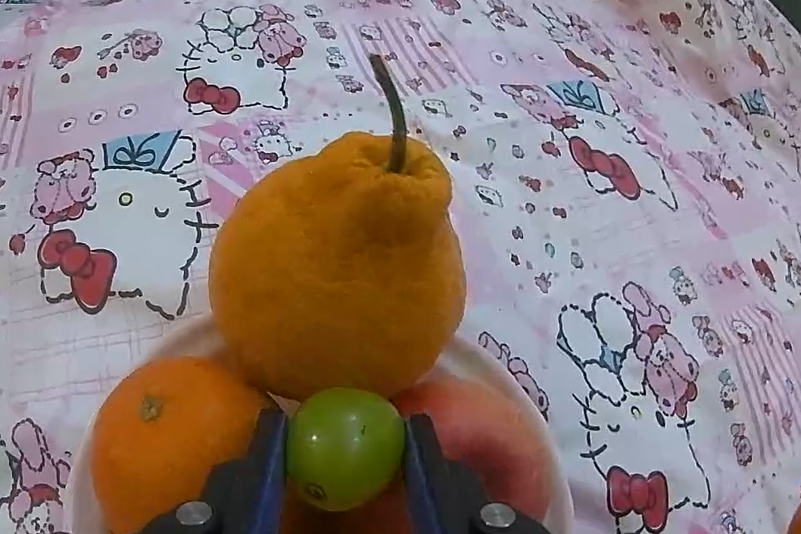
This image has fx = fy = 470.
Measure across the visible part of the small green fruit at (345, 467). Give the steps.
Physical size ≈ 3.1 cm
Edges: (345, 388), (345, 510)
Size in the image = 510 - 388 = 122 px
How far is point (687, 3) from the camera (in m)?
0.36
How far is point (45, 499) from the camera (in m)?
0.16
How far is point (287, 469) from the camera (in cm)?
11.2
